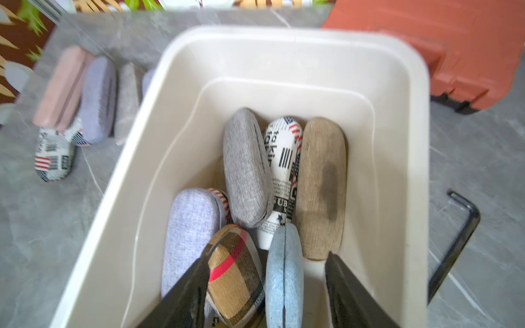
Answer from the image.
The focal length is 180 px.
<question>When packing items in order from the camera's right side to its left side, would the gripper be packed after the black hex key located at (x=457, y=241)?</question>
<answer>yes</answer>
<question>If this image were displayed normally, would the black hex key located at (x=457, y=241) show up on the left or right half?</question>
<answer>right</answer>
